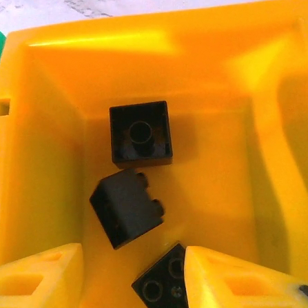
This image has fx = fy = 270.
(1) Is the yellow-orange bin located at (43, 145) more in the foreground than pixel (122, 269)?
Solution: yes
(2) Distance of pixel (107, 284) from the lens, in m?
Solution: 0.148
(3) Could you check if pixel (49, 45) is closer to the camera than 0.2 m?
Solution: yes
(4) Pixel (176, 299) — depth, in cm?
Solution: 12.9
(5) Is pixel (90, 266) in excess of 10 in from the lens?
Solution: no
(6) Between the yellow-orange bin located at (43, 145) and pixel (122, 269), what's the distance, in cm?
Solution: 8.3
